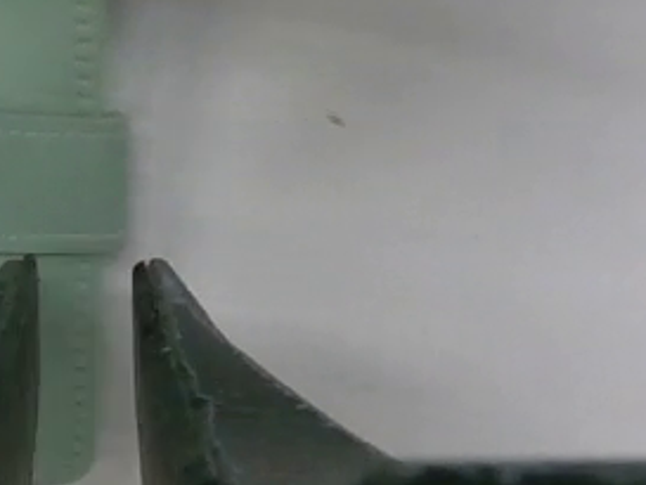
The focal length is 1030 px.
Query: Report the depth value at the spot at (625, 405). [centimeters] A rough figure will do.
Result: 21 centimetres
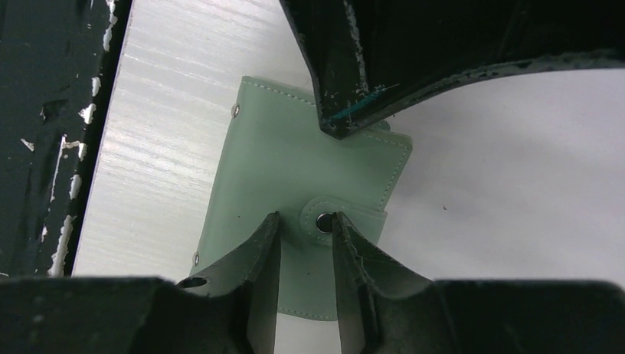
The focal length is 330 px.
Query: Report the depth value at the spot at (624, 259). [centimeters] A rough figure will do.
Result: 20 centimetres
